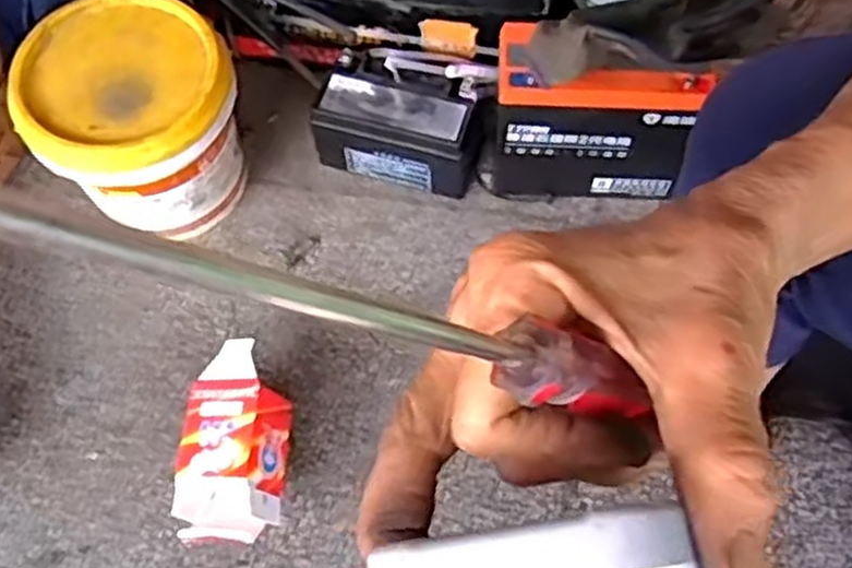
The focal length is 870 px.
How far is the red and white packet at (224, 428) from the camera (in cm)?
71.1
